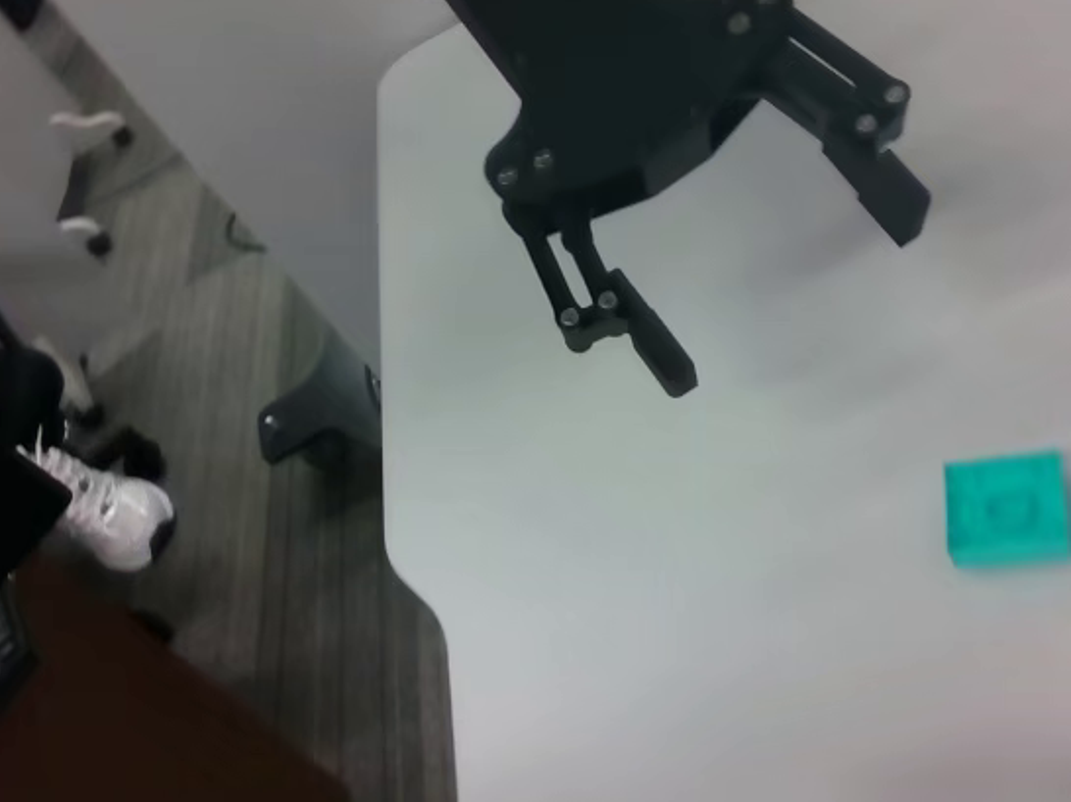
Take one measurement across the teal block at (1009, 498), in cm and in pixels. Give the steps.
Actual size ≈ 3.2 cm
Endpoints: (1006, 455), (1014, 565)
Size in pixels = √((1014 − 1006)² + (565 − 455)²) = 110 px
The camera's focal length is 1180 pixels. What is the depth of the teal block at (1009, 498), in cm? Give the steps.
Distance from the camera = focal length × actual size ÷ size in pixels = 1180 × 3.2 ÷ 110 = 34.3 cm
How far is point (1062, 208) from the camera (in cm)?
40.2
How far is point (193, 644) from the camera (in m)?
1.573
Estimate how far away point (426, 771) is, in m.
1.270
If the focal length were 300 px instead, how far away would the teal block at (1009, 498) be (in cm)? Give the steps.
Distance from the camera = focal length × actual size ÷ size in pixels = 300 × 3.2 ÷ 110 = 8.7 cm
